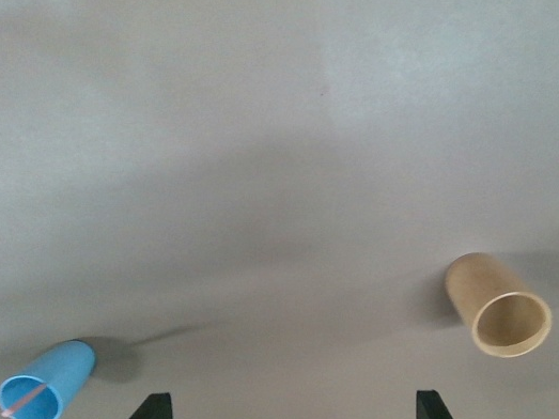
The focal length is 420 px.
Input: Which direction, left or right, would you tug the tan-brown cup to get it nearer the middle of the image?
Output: left
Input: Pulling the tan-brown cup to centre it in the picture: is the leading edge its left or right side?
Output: left
